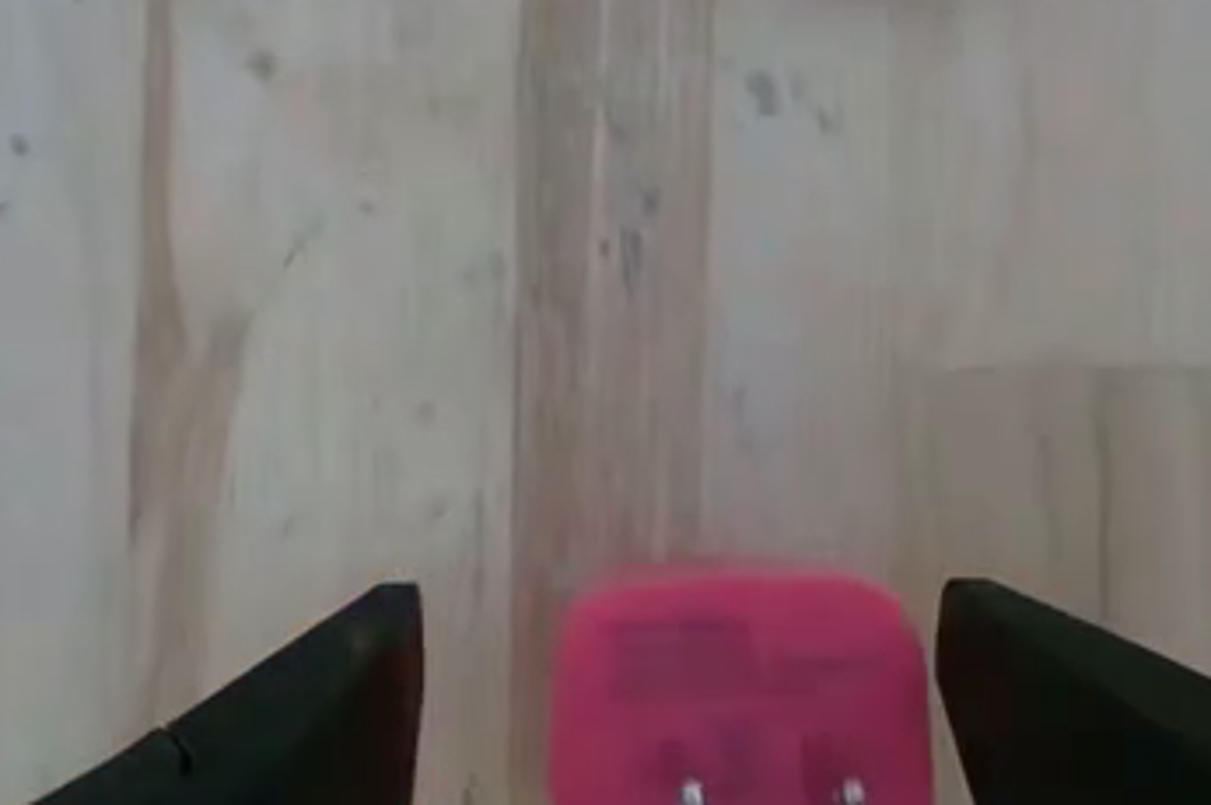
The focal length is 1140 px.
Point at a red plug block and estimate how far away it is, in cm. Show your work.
Location: (740, 712)
Edge pixels: (551, 766), (932, 766)
Apparent span = 932 - 551 = 381 px
Actual span ≈ 3.4 cm
Depth = focal length * actual span / apparent span = 1140 * 3.4 / 381 = 10.2 cm
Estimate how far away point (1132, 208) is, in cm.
14.0
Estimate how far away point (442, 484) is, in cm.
13.8
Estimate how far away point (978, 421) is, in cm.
13.8
